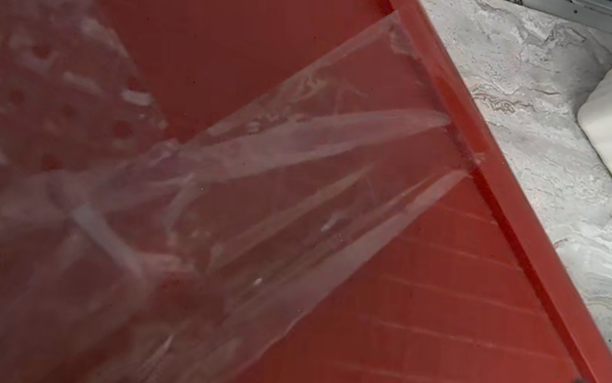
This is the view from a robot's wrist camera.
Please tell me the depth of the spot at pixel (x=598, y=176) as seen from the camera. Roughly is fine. 0.46 m
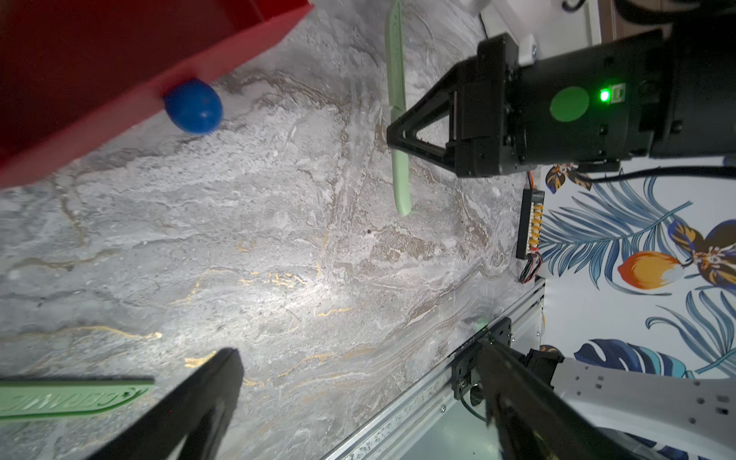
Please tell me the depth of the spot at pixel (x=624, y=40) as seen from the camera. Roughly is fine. 0.13 m
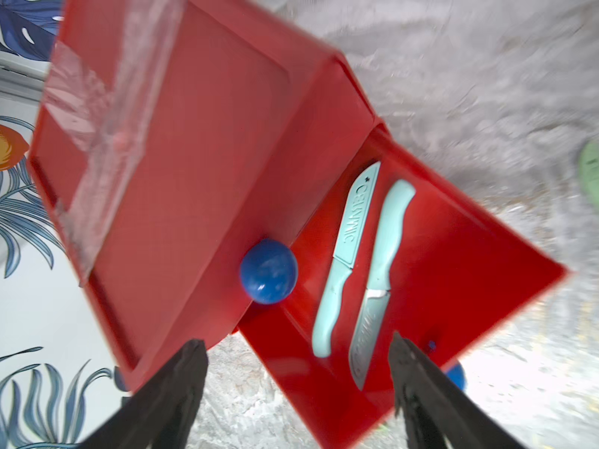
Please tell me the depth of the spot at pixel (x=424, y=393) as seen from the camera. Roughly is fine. 0.08 m
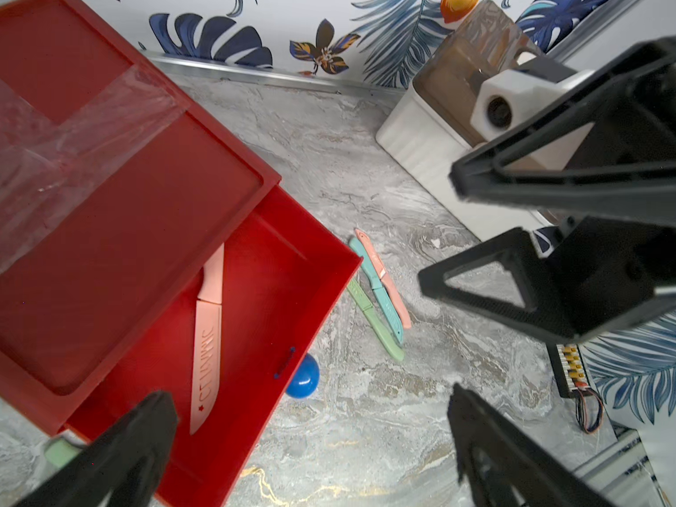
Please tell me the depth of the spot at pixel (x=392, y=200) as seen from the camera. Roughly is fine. 0.56 m
